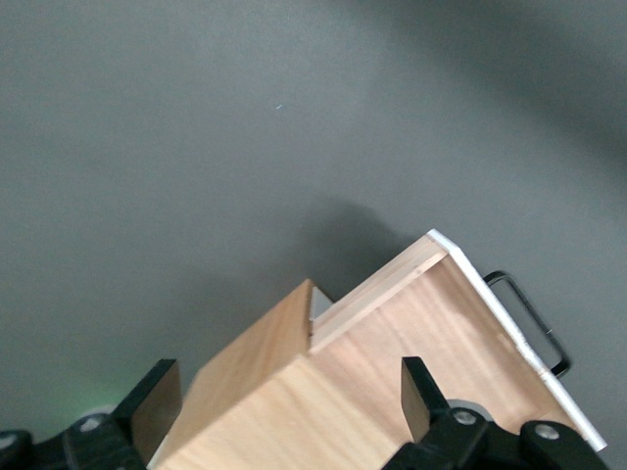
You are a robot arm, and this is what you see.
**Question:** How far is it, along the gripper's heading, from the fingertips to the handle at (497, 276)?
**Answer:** ~10.4 inches

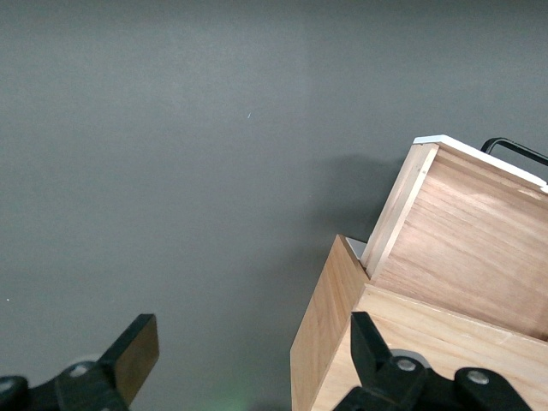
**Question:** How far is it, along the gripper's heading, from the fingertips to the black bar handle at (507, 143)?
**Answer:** ~10.5 inches

